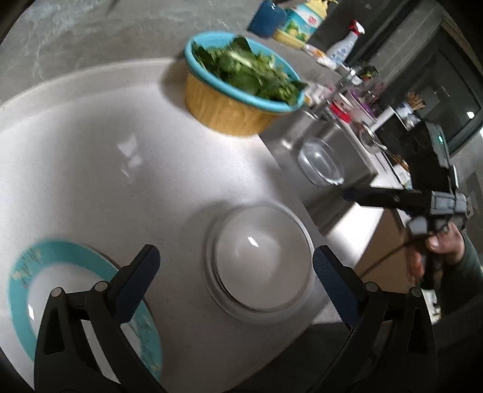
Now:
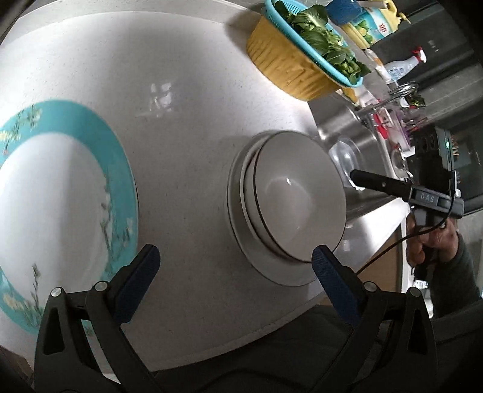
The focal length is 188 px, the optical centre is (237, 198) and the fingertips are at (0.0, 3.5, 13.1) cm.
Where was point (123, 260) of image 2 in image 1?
[152, 343]
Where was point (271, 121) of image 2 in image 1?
[226, 180]
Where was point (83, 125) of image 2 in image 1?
[74, 254]
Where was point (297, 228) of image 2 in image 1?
[270, 277]
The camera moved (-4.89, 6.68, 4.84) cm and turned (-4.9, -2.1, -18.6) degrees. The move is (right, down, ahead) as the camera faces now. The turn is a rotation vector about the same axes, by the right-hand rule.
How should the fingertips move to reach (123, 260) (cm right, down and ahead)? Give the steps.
Same point in image 1: (152, 343)
Lens distortion: too large to triangulate
Depth ≈ 13.1 cm
Right of the camera ≈ -9.5 cm
Down from the camera ≈ 5.2 cm
From the fingertips = (right, down, depth) - fingertips = (-9.5, 5.2, 13.1) - (0.0, 3.5, 13.1) = (-9.5, 1.7, 0.0) cm
Would closing now pinch that exact spot? no
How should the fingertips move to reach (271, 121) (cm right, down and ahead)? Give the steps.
Same point in image 1: (226, 180)
Lens distortion: too large to triangulate
Depth ≈ 30.3 cm
Right of the camera ≈ 5.9 cm
Down from the camera ≈ -13.2 cm
From the fingertips = (right, down, depth) - fingertips = (5.9, -13.2, 30.3) - (0.0, 3.5, 13.1) = (5.9, -16.7, 17.2) cm
Would closing now pinch that exact spot? no
